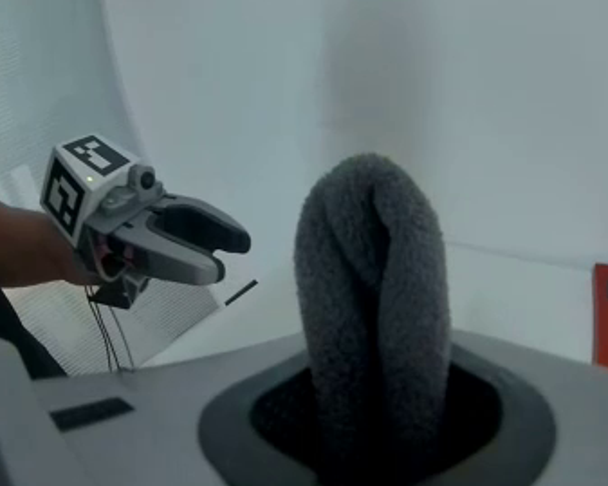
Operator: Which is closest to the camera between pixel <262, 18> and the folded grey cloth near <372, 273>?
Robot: folded grey cloth near <372, 273>
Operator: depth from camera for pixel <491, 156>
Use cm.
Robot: 37
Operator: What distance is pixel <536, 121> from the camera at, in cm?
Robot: 28
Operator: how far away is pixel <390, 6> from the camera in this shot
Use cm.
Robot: 35
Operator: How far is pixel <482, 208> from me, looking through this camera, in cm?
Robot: 44
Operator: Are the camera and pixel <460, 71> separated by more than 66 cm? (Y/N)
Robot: N
